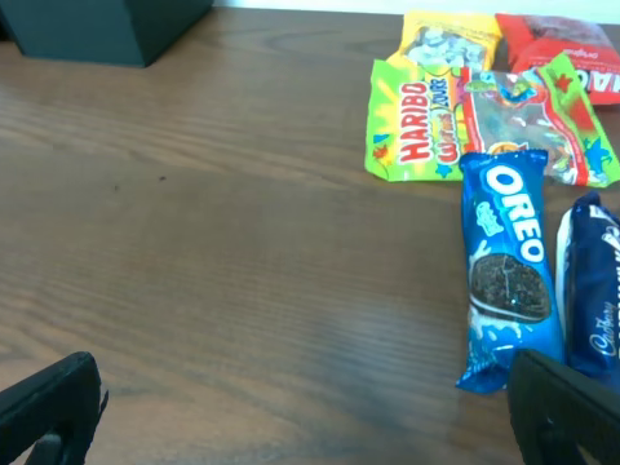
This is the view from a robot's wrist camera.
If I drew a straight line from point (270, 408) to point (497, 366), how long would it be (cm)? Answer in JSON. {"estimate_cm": 11.3}
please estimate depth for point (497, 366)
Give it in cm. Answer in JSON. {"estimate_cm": 19.2}
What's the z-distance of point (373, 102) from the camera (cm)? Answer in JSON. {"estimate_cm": 37.1}
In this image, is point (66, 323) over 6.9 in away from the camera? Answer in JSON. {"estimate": true}
